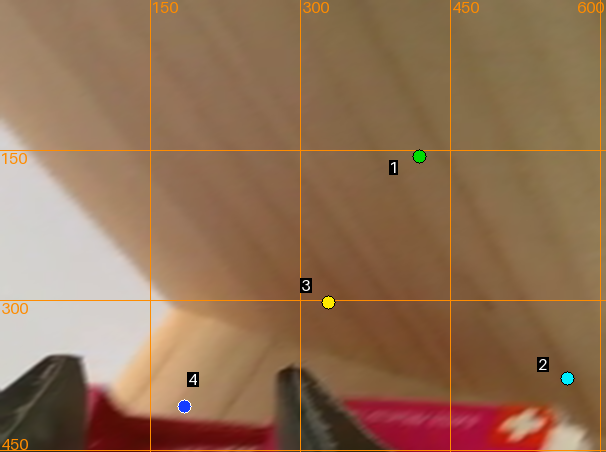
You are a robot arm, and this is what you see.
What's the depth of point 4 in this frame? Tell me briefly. 26.6 centimetres, roughly.
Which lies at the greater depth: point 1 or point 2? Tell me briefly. Point 2 is farther.
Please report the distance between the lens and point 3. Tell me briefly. It's about 22.2 centimetres away.
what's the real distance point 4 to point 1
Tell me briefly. Around 14.3 centimetres.
